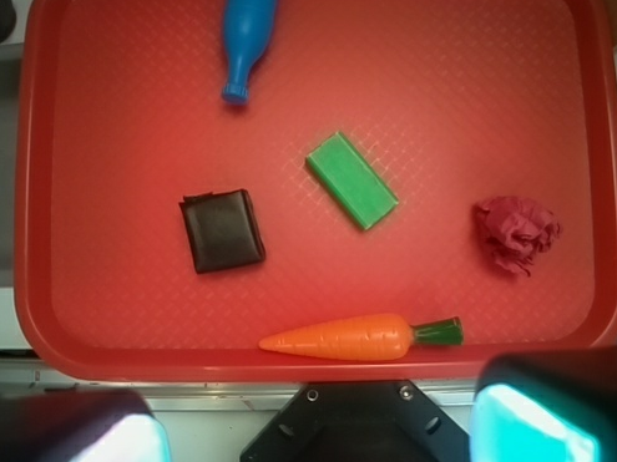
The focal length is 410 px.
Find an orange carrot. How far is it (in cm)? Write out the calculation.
Location: (357, 338)
Opposite edges: (266, 338), (464, 338)
Apparent span = 464 - 266 = 198 px
Actual span ≈ 12.5 cm
Depth = focal length × actual span / apparent span = 410 × 12.5 / 198 = 25.9 cm
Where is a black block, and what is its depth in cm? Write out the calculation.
Location: (223, 229)
Opposite edges: (214, 194), (231, 268)
Apparent span = √((231 - 214)² + (268 - 194)²) = 76 px
Actual span ≈ 4.8 cm
Depth = focal length × actual span / apparent span = 410 × 4.8 / 76 = 25.9 cm
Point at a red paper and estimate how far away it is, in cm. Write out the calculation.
Location: (516, 232)
Opposite edges: (478, 203), (540, 253)
Apparent span = √((540 - 478)² + (253 - 203)²) = 80 px
Actual span ≈ 4.9 cm
Depth = focal length × actual span / apparent span = 410 × 4.9 / 80 = 25.1 cm
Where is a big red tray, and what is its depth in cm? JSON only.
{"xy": [59, 196], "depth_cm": 27.0}
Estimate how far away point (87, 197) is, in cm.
27.1
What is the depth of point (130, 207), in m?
0.271
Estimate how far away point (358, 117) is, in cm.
27.4
